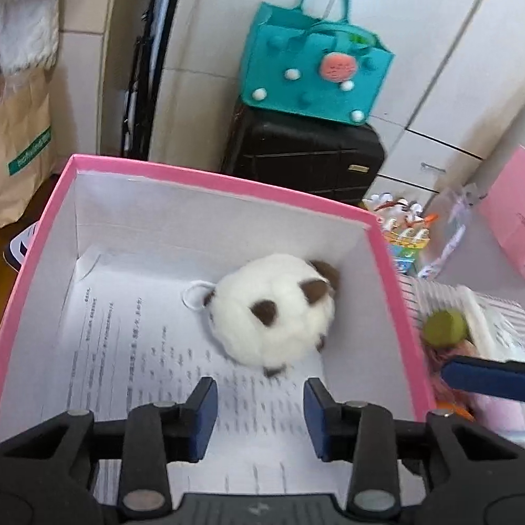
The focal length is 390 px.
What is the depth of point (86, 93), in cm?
94.4
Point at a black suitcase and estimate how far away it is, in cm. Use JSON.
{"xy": [320, 157], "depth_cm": 81.9}
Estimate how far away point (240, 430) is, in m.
0.26
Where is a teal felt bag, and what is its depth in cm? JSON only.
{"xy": [305, 65], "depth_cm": 67.7}
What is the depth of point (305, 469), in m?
0.25
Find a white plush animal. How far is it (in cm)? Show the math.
Pixel: (270, 311)
Endpoints: (252, 261), (304, 355)
Span in pixels = √((304 - 252)² + (355 - 261)²) = 107 px
Physical span ≈ 7.0 cm
Distance from the camera = focal length · physical span / span in pixels = 390 · 7.0 / 107 = 25.5 cm
